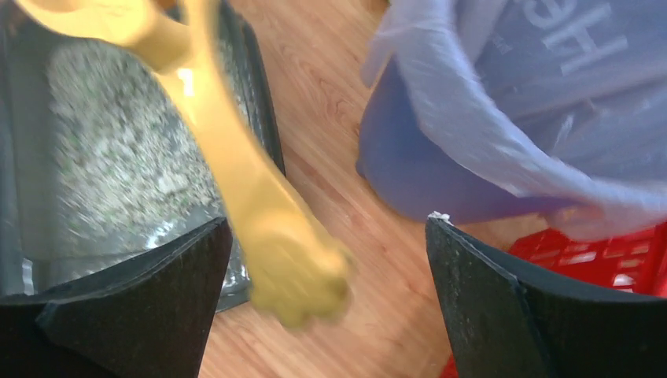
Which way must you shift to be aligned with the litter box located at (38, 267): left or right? left
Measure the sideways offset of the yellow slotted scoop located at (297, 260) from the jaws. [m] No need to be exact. left by 0.01 m
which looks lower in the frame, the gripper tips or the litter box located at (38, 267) the litter box located at (38, 267)
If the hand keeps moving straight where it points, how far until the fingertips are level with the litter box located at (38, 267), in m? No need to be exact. 0.05 m
